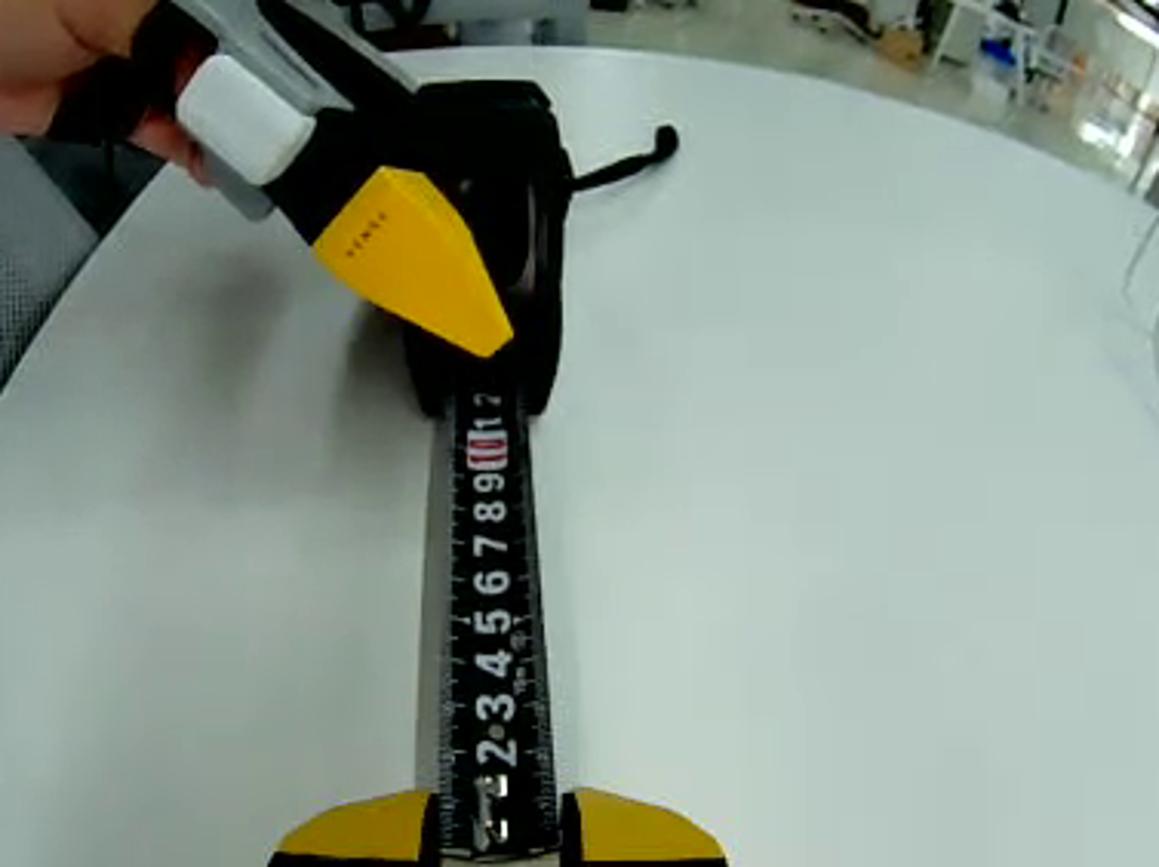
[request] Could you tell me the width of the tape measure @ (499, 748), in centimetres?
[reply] 2.0 centimetres
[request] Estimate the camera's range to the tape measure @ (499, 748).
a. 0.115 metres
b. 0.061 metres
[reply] a
